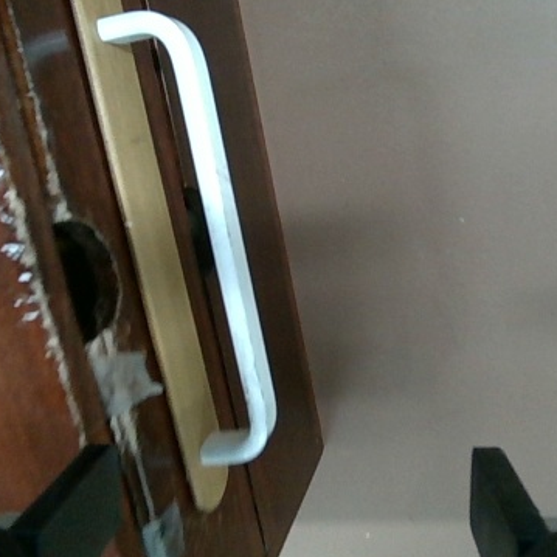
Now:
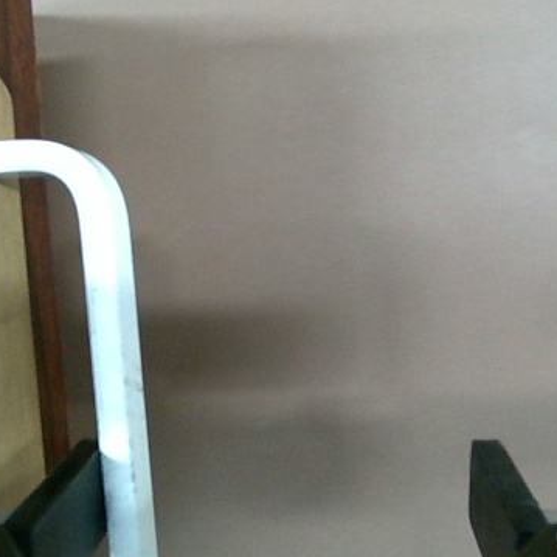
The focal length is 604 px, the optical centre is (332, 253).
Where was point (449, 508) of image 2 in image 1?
out of view
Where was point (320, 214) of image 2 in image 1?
[498, 25]
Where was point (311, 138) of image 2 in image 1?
out of view
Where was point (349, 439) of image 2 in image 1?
[535, 220]
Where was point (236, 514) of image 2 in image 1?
[441, 290]
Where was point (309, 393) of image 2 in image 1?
[498, 184]
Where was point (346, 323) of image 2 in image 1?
[528, 120]
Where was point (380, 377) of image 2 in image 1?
out of view
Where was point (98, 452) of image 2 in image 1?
on the gripper
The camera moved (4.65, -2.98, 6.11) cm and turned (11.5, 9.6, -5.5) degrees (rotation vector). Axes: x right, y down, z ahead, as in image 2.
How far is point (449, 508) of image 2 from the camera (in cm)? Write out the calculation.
Same point in image 1: out of view, so can't triangulate
Depth by eye ~ 28.4 cm
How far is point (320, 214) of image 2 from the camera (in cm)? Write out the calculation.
Same point in image 1: (498, 25)
Lens distortion: small
With the camera's turn undone = (498, 25) rotated by (-11.5, -9.6, 5.5) degrees = (401, 171)
Disparity in x = 401 - 320 = 81 px
Pixels from centre = 401 - 332 = 69 px
Depth = (focal length * move right - pixels from centre * move ahead) / disparity = (604 * 4.65 - 69 * 6.11) / 81 = (2808.6 - 421.59) / 81 = 2387.01 / 81 = 29.5 cm
